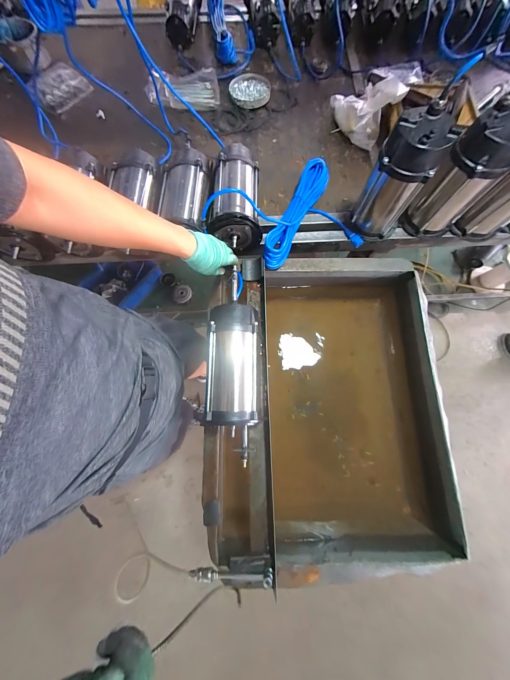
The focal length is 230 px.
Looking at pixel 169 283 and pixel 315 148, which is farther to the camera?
pixel 169 283

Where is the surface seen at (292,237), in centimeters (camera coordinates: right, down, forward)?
(10.7, -28.9, 64.4)

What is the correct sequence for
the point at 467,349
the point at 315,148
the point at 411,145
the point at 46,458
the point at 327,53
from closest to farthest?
the point at 46,458 < the point at 411,145 < the point at 315,148 < the point at 327,53 < the point at 467,349

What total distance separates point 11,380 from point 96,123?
1.036 m

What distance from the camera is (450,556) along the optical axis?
20.17 inches

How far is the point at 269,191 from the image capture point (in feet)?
2.330

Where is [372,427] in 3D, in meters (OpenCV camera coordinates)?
(0.377, 0.281, 0.740)

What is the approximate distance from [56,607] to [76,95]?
1899mm

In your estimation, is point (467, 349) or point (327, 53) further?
point (467, 349)

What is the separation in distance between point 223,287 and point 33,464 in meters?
0.596

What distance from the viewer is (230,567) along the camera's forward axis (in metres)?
0.486

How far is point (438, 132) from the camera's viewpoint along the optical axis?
426mm

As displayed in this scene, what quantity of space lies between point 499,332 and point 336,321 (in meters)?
1.281

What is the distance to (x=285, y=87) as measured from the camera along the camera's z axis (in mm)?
785

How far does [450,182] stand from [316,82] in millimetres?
651

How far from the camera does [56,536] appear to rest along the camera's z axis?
1.137 m

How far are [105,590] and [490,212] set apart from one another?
1.814 metres

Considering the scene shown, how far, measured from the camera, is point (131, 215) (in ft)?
1.218

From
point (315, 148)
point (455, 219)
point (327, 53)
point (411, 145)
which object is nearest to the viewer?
point (411, 145)

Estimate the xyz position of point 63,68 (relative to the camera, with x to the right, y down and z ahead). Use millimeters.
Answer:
(-653, -924, 766)

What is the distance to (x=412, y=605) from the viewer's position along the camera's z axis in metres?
1.139

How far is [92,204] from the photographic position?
1.072ft

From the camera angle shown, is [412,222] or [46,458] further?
[412,222]
